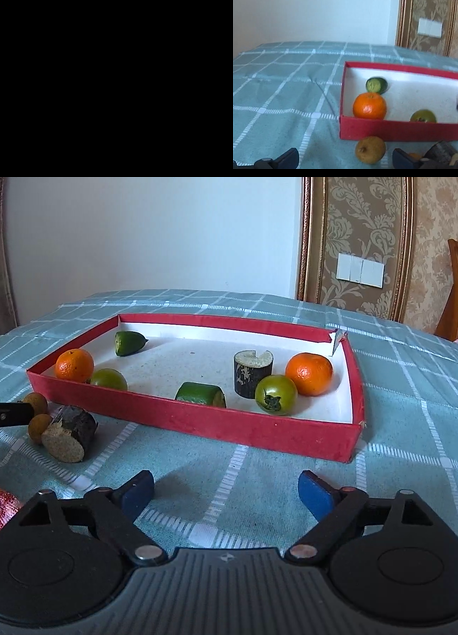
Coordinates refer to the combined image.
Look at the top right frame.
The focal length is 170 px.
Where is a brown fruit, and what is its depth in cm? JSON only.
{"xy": [370, 150], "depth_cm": 15.8}
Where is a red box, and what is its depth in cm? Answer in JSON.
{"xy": [419, 132], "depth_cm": 18.3}
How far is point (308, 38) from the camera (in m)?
0.810
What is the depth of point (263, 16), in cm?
69.2
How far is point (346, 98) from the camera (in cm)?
26.7
